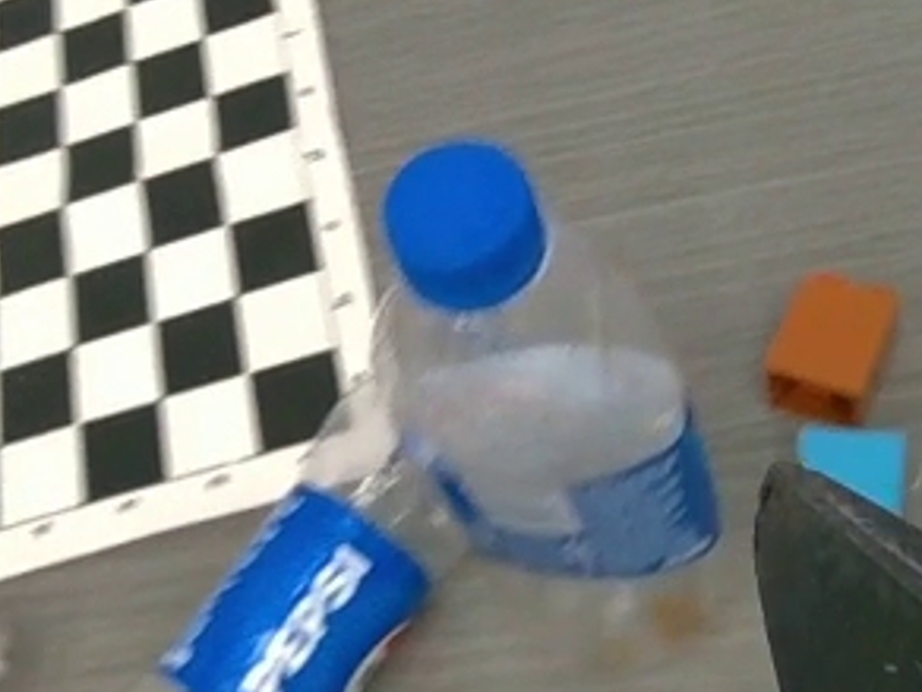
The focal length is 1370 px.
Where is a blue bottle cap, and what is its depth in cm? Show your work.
Position in the image: (462, 219)
Endpoints: (435, 146), (492, 303)
Span in pixels = sqrt((492 - 435)^2 + (303 - 146)^2) = 167 px
True span ≈ 3.3 cm
Depth = focal length * true span / span in pixels = 1370 * 3.3 / 167 = 27.1 cm
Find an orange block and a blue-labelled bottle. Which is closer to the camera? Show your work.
Orange block: pixel (825, 355), depth ≈ 43.7 cm
Blue-labelled bottle: pixel (547, 424), depth ≈ 30.6 cm
Comparison: 30.6 < 43.7
Answer: blue-labelled bottle
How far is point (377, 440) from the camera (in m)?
0.452
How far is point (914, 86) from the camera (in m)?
0.513
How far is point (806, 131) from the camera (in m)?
0.518
